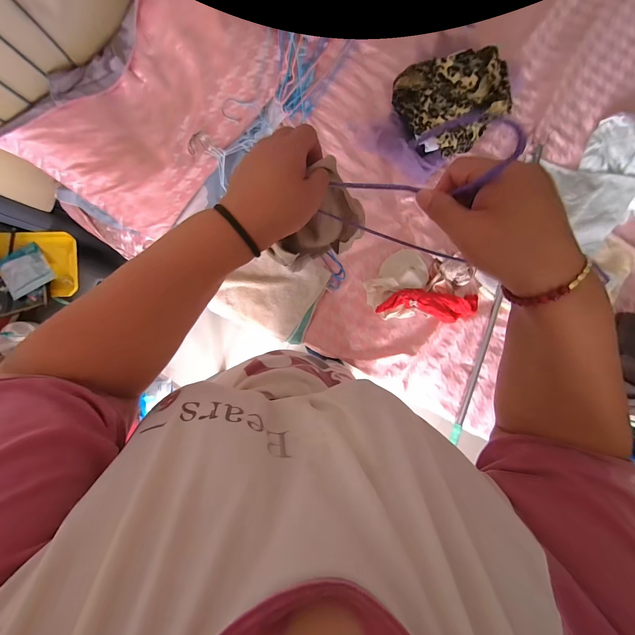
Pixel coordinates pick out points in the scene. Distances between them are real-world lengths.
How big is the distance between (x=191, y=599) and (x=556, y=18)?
1.478m

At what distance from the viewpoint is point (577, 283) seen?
186 millimetres

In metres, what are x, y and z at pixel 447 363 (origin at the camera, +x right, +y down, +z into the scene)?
(0.395, 0.140, 0.858)

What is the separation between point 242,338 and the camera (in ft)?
4.474

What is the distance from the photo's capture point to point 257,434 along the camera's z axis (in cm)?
22.8

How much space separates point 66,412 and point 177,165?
732 millimetres

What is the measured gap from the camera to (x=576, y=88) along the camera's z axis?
0.850 metres

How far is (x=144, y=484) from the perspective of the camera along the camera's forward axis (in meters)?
0.166

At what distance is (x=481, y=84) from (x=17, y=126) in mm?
1100

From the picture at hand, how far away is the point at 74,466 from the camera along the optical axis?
7.12 inches

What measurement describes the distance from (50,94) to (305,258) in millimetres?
736

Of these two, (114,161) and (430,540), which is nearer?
(430,540)

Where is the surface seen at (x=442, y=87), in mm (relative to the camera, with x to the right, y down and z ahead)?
(310, -571, 701)

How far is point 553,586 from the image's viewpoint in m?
0.158

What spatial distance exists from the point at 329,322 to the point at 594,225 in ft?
2.771

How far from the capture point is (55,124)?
66.5 centimetres

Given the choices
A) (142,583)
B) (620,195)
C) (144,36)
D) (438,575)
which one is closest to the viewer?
(142,583)

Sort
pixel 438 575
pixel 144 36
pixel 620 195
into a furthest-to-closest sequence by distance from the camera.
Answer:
pixel 620 195 > pixel 144 36 > pixel 438 575

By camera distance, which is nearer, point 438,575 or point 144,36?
point 438,575

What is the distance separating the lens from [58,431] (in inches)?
7.15

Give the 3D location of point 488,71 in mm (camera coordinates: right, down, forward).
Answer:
(416, -596, 685)

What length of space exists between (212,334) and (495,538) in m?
1.293

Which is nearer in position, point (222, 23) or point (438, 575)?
point (438, 575)
